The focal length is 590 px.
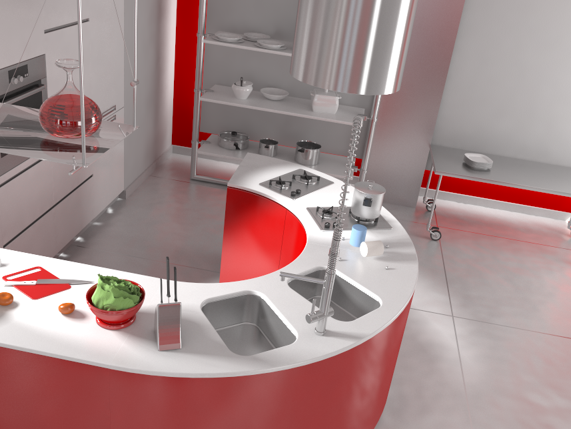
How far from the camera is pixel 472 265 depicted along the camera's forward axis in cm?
503

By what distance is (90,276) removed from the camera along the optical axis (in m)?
2.69

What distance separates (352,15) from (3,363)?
2.22m

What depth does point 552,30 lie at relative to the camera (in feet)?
16.9

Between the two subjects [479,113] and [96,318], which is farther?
[479,113]

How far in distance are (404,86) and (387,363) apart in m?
3.29

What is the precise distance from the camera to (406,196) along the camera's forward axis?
234 inches

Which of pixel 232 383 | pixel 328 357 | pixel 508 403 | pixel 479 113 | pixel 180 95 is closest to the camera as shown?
pixel 232 383

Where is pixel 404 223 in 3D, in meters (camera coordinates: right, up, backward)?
(1.13, -0.08, -5.63)

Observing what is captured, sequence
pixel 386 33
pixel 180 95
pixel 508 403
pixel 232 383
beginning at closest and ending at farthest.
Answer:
pixel 232 383, pixel 386 33, pixel 508 403, pixel 180 95

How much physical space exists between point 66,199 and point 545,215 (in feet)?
15.4

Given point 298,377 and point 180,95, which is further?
point 180,95

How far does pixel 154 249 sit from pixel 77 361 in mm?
2477

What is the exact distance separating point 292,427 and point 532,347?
2.33m

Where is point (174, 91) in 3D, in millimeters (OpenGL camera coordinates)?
(-1166, 1293, -6239)

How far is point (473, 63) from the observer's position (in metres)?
5.36

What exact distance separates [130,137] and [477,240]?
3.30 metres

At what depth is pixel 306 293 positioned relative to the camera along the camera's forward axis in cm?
302

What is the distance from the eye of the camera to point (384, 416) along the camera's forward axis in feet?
10.9

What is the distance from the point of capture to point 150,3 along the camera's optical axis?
5180 mm

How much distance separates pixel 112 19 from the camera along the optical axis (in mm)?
4472

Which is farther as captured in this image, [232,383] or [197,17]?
[197,17]

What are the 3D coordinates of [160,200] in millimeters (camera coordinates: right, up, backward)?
(-1144, 129, -5442)
